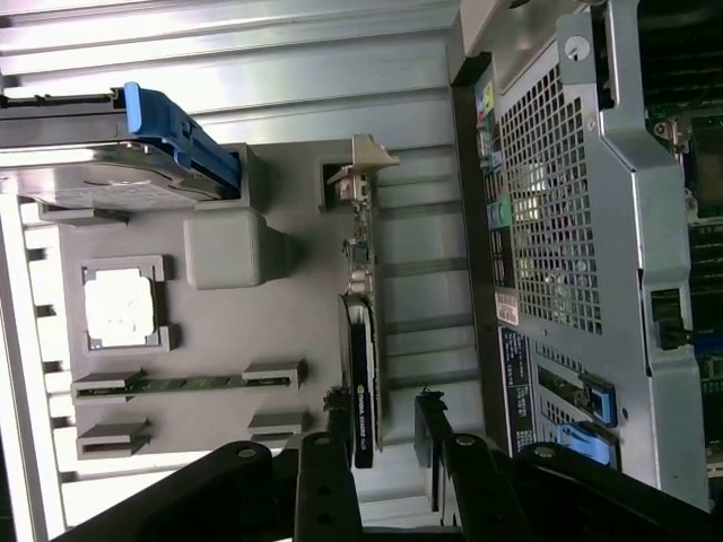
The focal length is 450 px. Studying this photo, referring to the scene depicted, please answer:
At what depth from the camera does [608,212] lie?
0.16 m

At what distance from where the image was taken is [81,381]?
0.932 feet

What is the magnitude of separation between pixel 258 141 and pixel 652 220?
24.5cm

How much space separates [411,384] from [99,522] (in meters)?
0.25

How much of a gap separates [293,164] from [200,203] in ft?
0.23

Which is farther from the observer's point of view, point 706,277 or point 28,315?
point 28,315

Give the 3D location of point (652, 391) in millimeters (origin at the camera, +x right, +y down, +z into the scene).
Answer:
(96, 38, 145)

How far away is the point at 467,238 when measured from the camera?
0.29m

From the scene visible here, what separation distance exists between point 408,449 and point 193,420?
0.495ft

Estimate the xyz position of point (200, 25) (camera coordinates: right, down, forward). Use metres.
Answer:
(-0.111, -0.174, 0.305)

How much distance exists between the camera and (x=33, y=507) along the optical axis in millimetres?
317

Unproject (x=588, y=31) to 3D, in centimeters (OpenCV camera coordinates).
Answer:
(8.0, -8.6, 15.4)

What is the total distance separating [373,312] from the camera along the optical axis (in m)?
0.23

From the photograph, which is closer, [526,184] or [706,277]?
[526,184]

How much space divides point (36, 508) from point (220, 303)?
8.03 inches

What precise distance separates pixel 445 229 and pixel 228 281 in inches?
7.17

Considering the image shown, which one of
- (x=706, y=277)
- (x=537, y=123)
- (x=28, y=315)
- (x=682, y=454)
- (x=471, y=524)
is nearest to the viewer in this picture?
(x=471, y=524)

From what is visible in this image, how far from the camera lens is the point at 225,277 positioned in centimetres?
16.3

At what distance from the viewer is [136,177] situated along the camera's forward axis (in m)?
0.19

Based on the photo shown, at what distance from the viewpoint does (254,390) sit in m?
0.30

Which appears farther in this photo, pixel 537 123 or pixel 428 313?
pixel 428 313

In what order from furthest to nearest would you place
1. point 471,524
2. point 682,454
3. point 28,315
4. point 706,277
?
point 28,315 → point 706,277 → point 682,454 → point 471,524

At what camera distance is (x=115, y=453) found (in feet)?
0.93
